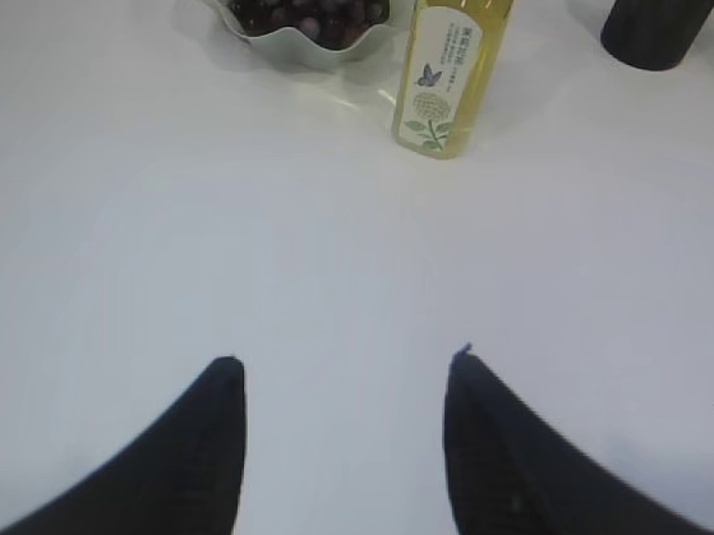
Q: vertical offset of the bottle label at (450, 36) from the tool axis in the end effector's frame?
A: Move 1.8 inches up.
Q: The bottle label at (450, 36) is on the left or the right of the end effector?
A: For the bottle label at (450, 36), it's right.
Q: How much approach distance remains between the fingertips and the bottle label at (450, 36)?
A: 12.0 inches along the approach axis.
